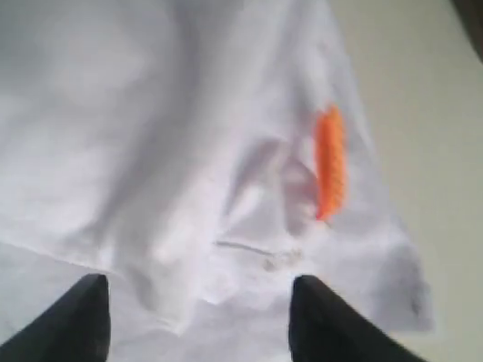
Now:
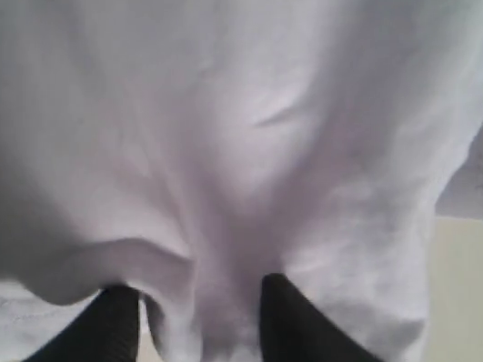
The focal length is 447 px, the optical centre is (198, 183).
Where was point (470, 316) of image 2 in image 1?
out of view
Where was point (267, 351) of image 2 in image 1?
on the gripper
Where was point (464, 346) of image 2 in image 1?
out of view
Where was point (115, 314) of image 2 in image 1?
on the gripper
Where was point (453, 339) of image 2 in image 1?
out of view
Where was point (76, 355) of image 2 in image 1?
on the gripper
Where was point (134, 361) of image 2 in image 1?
on the gripper
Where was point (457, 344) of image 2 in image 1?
out of view
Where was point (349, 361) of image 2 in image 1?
on the gripper
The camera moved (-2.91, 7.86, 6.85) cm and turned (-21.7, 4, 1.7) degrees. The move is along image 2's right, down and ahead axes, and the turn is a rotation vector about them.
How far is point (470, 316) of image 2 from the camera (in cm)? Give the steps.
In image 1: out of view, so can't triangulate
Depth by eye ≈ 21.8 cm
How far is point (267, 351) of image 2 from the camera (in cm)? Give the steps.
In image 1: it moves with the camera, so can't triangulate
Depth by eye ≈ 11.1 cm
